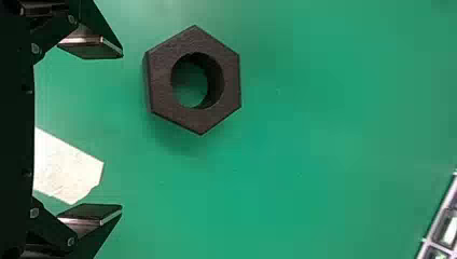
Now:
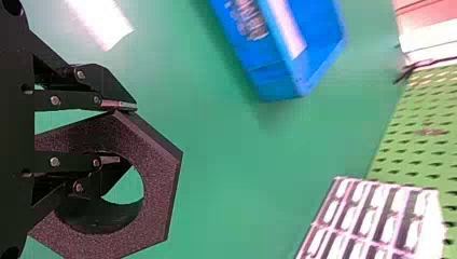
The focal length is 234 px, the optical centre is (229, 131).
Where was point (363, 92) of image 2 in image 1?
out of view
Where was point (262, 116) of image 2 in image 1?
out of view
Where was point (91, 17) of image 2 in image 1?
out of view
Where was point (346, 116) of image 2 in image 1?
out of view
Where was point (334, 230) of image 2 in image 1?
out of view
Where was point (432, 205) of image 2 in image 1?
out of view
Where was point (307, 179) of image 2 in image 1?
out of view
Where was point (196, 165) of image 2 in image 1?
[378, 52]
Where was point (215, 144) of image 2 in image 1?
[391, 27]
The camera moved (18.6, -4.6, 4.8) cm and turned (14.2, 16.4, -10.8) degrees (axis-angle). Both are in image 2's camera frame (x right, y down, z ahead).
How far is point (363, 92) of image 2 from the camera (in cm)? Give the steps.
Match in image 1: out of view, so can't triangulate
Estimated depth ≈ 80.6 cm
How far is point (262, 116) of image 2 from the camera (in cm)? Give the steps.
Match in image 1: out of view, so can't triangulate
Estimated depth ≈ 48.7 cm
